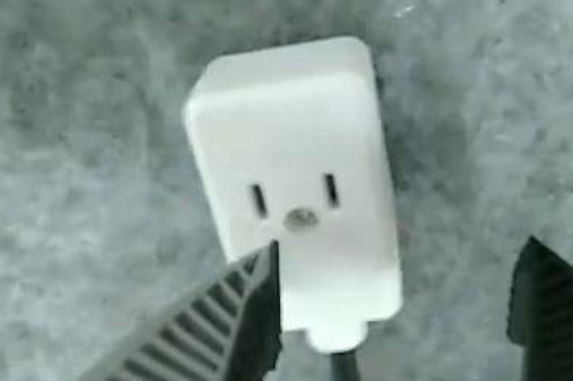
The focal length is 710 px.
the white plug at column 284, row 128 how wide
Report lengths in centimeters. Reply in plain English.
The estimated width of the white plug at column 284, row 128 is 3.1 cm.

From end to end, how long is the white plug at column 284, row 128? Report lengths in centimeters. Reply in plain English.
The true length of the white plug at column 284, row 128, not its pixel size, is 5.7 cm.

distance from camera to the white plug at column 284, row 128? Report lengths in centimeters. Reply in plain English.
The camera is separated from the white plug at column 284, row 128 by 11.5 cm.

